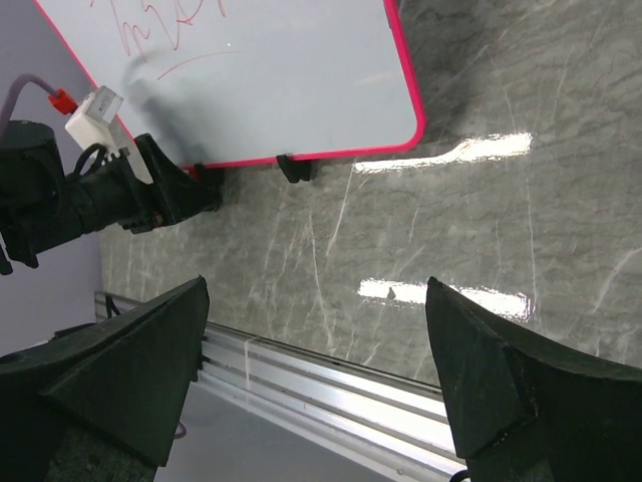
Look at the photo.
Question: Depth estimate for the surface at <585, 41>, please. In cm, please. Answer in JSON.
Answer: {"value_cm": 24.5}

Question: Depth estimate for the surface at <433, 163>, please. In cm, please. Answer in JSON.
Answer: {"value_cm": 31.6}

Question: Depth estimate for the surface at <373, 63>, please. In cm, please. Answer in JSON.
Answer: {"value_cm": 27.5}

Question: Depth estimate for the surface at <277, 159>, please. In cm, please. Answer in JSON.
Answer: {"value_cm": 38.1}

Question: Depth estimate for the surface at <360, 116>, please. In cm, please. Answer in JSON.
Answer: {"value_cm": 30.9}

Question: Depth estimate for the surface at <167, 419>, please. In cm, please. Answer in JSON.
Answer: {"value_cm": 11.2}

